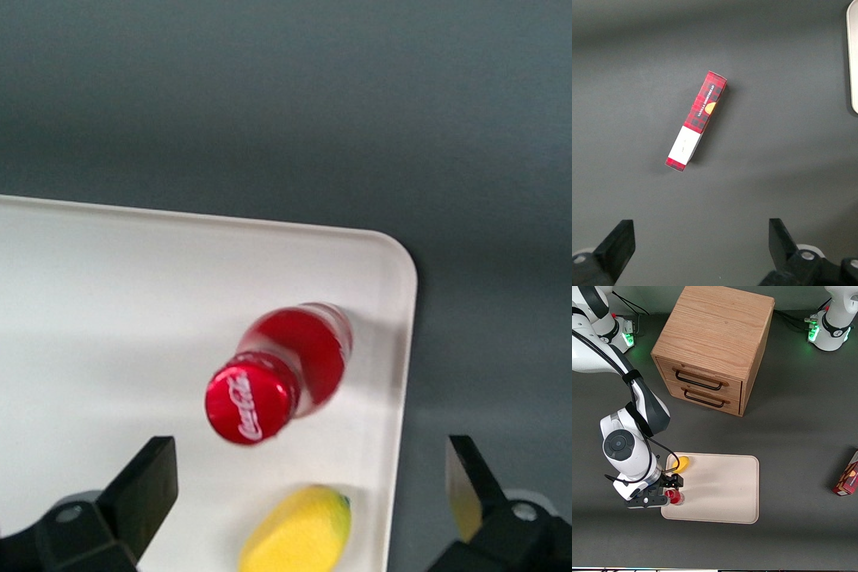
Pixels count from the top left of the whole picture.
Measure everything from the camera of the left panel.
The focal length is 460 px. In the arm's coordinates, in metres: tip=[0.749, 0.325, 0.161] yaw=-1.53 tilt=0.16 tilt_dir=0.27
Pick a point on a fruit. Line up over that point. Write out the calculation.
Fruit: at (298, 530)
Where the gripper would land: (318, 412)
Offset right in the picture: about -0.021 m
Offset up in the picture: about -0.091 m
Picture right, in the arm's axes = (cos(yaw), sin(yaw)) = (cos(-1.53), sin(-1.53)) = (0.041, -0.999)
Picture up, in the arm's axes = (-sin(yaw), cos(yaw)) = (0.999, 0.041)
Move = offset right * picture right + offset up * picture up = -0.021 * (0.041, -0.999) + (-0.091) * (0.999, 0.041) = (-0.092, 0.017) m
New position = tip + move = (0.749, 0.325) + (-0.092, 0.017) = (0.657, 0.342) m
Distance to move = sqrt((-0.092)^2 + 0.017^2) = 0.094 m
Lined up before moving (within 0.02 m)? 0.094 >= 0.02, so no
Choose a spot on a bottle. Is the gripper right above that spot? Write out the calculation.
Bottle: at (284, 371)
Where the gripper would land: (318, 412)
Offset right in the picture: about -0.008 m
Offset up in the picture: about 0.025 m
Picture right, in the arm's axes = (cos(yaw), sin(yaw)) = (cos(-1.53), sin(-1.53)) = (0.041, -0.999)
Picture up, in the arm's axes = (-sin(yaw), cos(yaw)) = (0.999, 0.041)
Move = offset right * picture right + offset up * picture up = -0.008 * (0.041, -0.999) + 0.025 * (0.999, 0.041) = (0.025, 0.009) m
New position = tip + move = (0.749, 0.325) + (0.025, 0.009) = (0.774, 0.334) m
Distance to move = sqrt(0.025^2 + 0.009^2) = 0.027 m
Lined up (within 0.02 m)? 0.027 >= 0.02, so no
